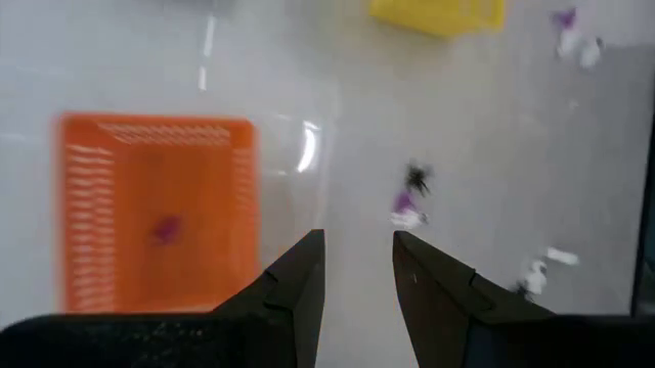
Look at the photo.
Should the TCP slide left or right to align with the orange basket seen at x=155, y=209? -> It's left for the orange basket seen at x=155, y=209.
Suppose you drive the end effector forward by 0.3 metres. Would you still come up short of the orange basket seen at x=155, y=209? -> nope
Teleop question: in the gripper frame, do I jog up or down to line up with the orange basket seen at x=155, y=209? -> Move down.
